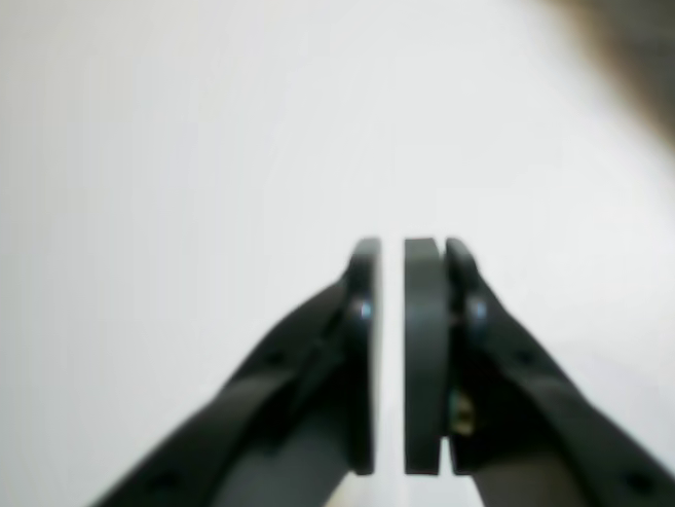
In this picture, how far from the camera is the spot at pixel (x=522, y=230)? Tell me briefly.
It's 18.8 centimetres away.
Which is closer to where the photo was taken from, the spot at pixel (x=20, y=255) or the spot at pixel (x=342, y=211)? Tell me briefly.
The spot at pixel (x=342, y=211) sits closer.
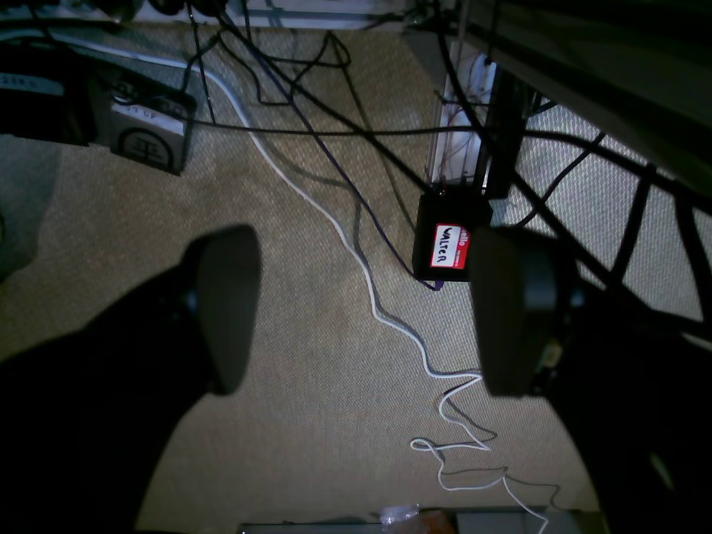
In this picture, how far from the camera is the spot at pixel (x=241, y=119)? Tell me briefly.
It's 43.5 centimetres away.
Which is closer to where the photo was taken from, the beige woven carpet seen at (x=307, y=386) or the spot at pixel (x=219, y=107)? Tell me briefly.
The spot at pixel (x=219, y=107) sits closer.
